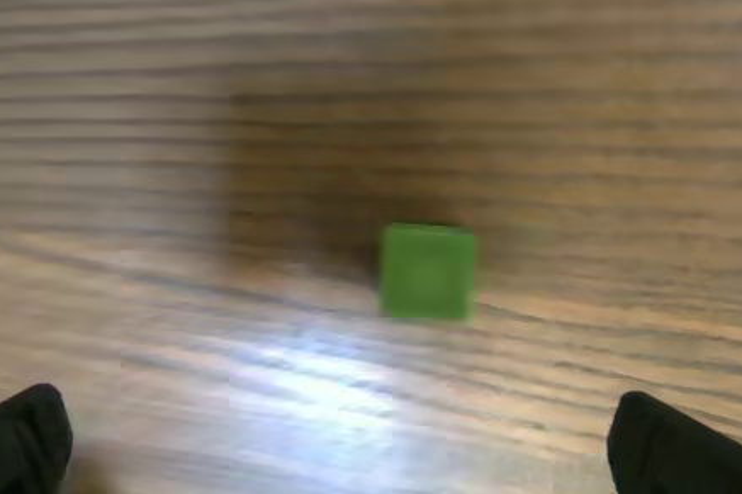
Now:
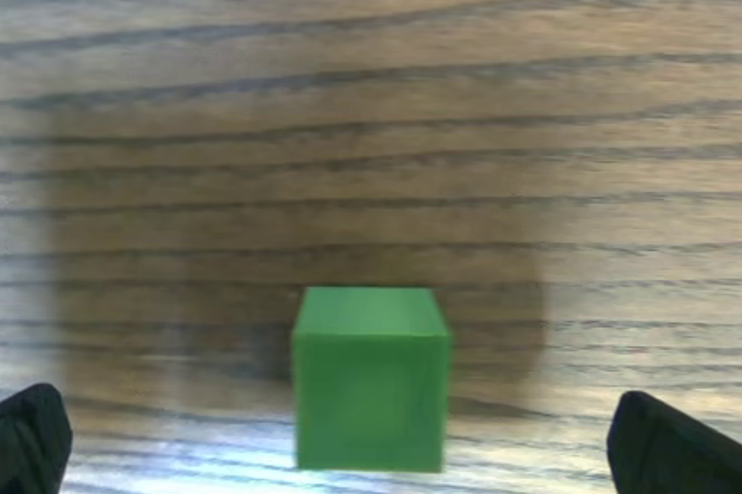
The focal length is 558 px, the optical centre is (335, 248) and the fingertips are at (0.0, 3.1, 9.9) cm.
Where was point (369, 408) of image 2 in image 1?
[425, 279]
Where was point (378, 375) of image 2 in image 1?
[432, 259]
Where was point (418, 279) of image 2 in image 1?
[454, 221]
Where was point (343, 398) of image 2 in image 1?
[411, 272]
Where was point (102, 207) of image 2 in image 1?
[264, 160]
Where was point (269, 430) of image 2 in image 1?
[353, 320]
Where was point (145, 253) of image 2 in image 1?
[288, 193]
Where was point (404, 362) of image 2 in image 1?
[447, 252]
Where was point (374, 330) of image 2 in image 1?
[430, 234]
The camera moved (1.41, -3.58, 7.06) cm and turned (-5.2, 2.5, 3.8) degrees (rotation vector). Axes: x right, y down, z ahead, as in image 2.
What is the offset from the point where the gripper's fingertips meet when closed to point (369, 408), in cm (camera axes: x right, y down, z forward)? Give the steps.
Same point in image 1: (425, 279)
Lens distortion: small
With the camera's turn undone = (425, 279) rotated by (5.2, -2.5, -3.8) degrees = (400, 223)
Shift in y = 223 - 408 = -185 px
Pixels from centre = 223 - 248 = -25 px
Depth = (focal length * move down - pixels from centre * move ahead) / shift = (558 * (-3.58) - (-25) * 7.06) / (-185) = (-1997.64 - (-176.5)) / (-185) = -1821.14 / (-185) = 9.8 cm
Right of the camera = (x - centre x) * depth / focal length = (369 - 335) * 9.8 / 558 = 0.6 cm
Down from the camera = (y - centre y) * depth / focal length = (408 - 248) * 9.8 / 558 = 2.8 cm
Offset = (right, down, depth) - fingertips = (0.6, 2.8, 9.8) - (0.0, 3.1, 9.9) = (0.6, -0.3, -0.1) cm
If I closed now, would that point be between the fingertips? yes
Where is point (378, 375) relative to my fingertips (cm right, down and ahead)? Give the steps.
Same point in image 1: (432, 259)
Lens distortion: small
With the camera's turn undone = (432, 259) rotated by (5.2, -2.5, -3.8) degrees = (406, 203)
Shift in y = 203 - 375 = -172 px
Pixels from centre = 203 - 248 = -45 px
Depth = (focal length * move down - pixels from centre * move ahead) / shift = (558 * (-3.58) - (-45) * 7.06) / (-172) = (-1997.64 - (-317.7)) / (-172) = -1679.94 / (-172) = 9.8 cm
Right of the camera = (x - centre x) * depth / focal length = (378 - 335) * 9.8 / 558 = 0.8 cm
Down from the camera = (y - centre y) * depth / focal length = (375 - 248) * 9.8 / 558 = 2.2 cm
Offset = (right, down, depth) - fingertips = (0.8, 2.2, 9.8) - (0.0, 3.1, 9.9) = (0.8, -0.9, -0.1) cm
If I closed now, would that point be between the fingertips? yes
